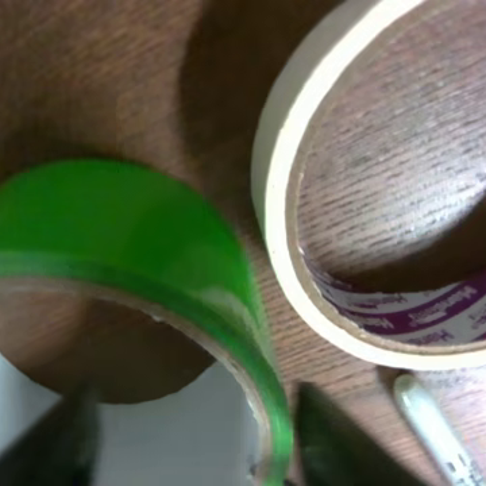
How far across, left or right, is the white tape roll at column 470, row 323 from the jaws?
6.9 cm to the right

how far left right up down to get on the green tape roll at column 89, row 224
1.8 cm to the left, 4.3 cm up

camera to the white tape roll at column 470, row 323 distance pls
About 11.1 cm

